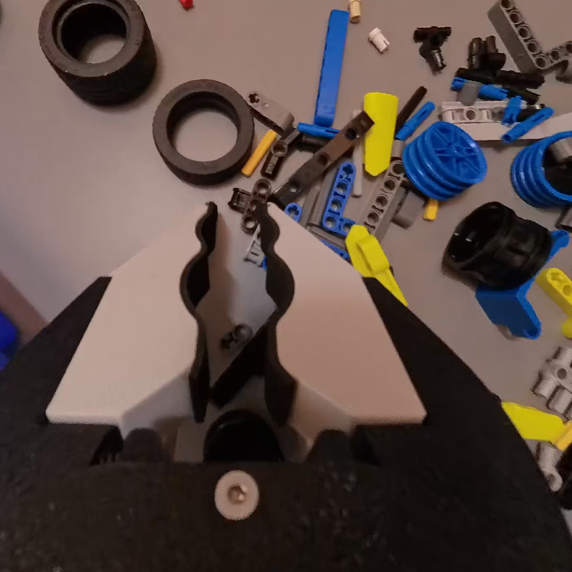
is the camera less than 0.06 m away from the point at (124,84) no
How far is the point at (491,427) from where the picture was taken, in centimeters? 7.1 cm, roughly.
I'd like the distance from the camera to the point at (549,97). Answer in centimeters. Somewhere near 18.1 cm.
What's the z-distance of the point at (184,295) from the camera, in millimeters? That's 90 mm.
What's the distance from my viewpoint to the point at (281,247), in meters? 0.107 m.
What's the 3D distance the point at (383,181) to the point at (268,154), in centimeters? Estimated: 5.1 cm.
